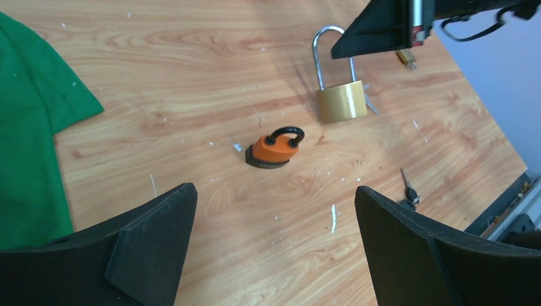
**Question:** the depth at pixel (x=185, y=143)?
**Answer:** 27.5 centimeters

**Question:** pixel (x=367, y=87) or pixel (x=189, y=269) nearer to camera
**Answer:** pixel (x=189, y=269)

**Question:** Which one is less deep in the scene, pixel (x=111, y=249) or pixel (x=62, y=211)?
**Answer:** pixel (x=111, y=249)

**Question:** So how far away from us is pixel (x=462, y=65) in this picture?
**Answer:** 70.6 centimeters

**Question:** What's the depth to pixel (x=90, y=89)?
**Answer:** 25.5 centimeters

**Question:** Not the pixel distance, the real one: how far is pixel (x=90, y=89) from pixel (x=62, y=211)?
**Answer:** 11.7 centimeters

